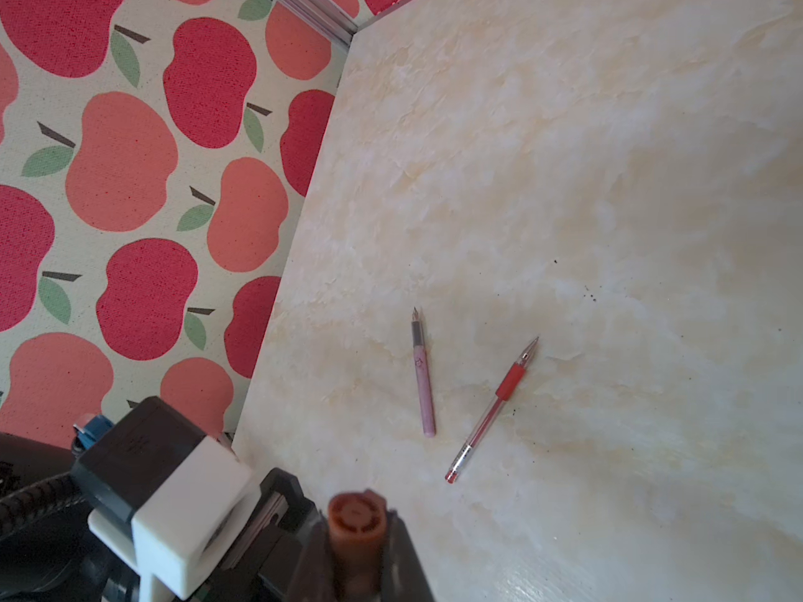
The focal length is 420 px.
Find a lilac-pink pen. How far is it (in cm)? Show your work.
Position in the image: (417, 329)
Endpoints: (413, 308), (430, 436)
Size in the image = √((430 - 413)² + (436 - 308)²) = 129 px
Physical size ≈ 12.2 cm
Distance = focal length · physical size / size in the image = 420 · 12.2 / 129 = 39.7 cm
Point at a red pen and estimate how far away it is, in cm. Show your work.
Position in the image: (517, 371)
Endpoints: (448, 483), (538, 336)
Size in the image = √((538 - 448)² + (483 - 336)²) = 172 px
Physical size ≈ 14.0 cm
Distance = focal length · physical size / size in the image = 420 · 14.0 / 172 = 34.2 cm
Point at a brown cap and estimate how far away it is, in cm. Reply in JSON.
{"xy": [359, 508], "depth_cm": 8.4}
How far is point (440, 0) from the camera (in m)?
0.55
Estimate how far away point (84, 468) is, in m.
0.12
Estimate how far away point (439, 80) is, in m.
0.51
